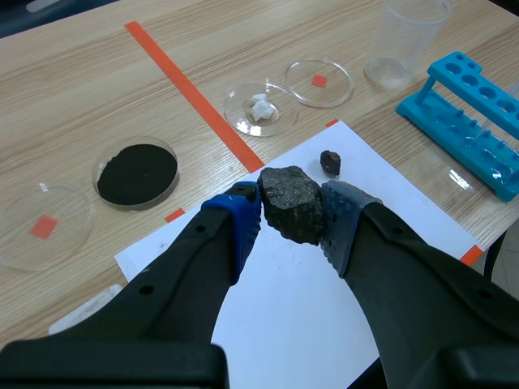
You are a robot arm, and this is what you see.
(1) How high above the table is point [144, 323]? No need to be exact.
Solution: About 21 centimeters
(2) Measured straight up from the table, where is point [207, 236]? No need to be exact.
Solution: About 19 centimeters
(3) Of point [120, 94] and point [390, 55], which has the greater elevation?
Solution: Point [390, 55]
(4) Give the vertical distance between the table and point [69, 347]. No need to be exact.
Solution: About 22 centimeters
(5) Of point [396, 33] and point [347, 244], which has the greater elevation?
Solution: Point [347, 244]
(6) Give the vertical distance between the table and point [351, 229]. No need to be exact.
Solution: About 19 centimeters
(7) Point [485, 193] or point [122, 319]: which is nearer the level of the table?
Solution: Point [485, 193]
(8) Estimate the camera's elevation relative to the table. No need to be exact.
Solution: About 28 centimeters
